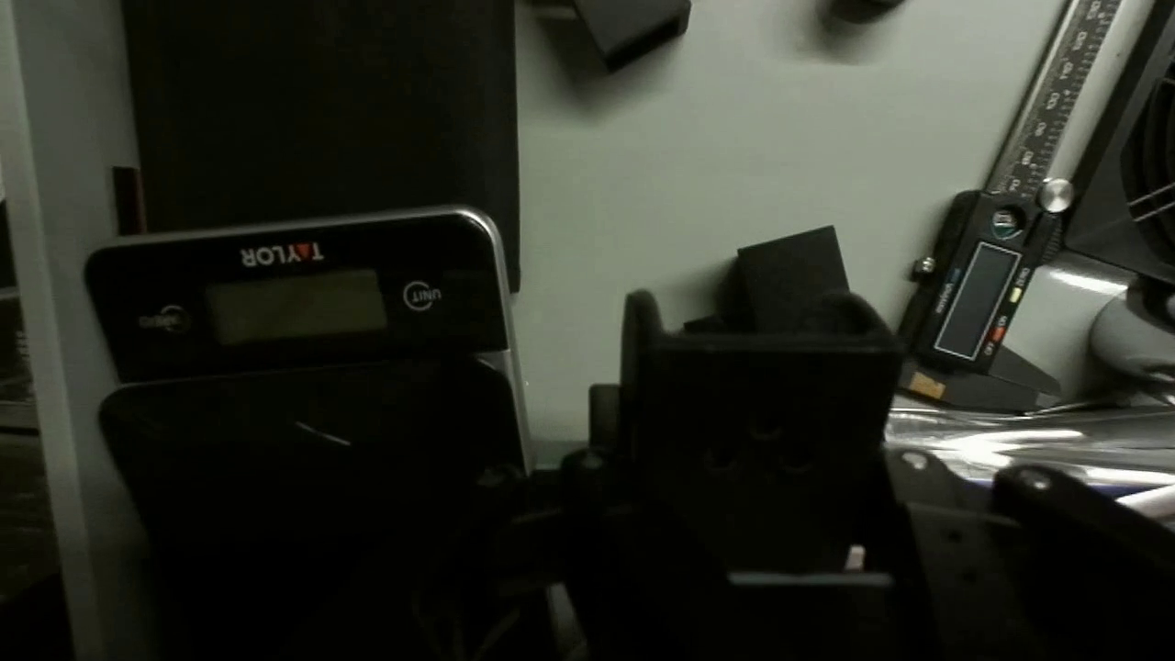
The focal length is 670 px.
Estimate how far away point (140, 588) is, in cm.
27.4
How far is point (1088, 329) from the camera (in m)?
0.249
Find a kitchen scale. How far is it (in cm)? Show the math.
Pixel: (312, 420)
Endpoints: (116, 463), (524, 424)
Span in the image = √((524 - 116)² + (463 - 424)²) = 410 px
Actual span ≈ 15.2 cm
Depth = focal length × actual span / span in the image = 670 × 15.2 / 410 = 24.8 cm
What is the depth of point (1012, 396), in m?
0.249
